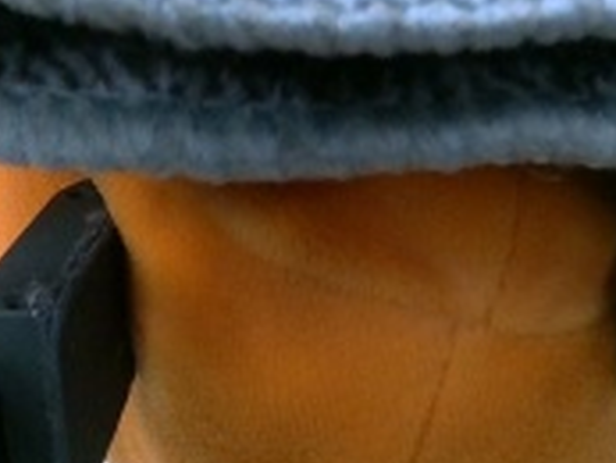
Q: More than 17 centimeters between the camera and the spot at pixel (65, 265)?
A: no
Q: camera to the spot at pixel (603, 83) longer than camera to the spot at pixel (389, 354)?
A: no
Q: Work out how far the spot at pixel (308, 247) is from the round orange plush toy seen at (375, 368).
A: about 1.5 centimeters
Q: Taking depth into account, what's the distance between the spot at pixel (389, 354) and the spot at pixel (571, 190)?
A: about 2.5 centimeters
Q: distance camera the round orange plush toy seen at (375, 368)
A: about 8.1 centimeters
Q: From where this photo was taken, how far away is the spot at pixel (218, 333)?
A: about 8.1 centimeters
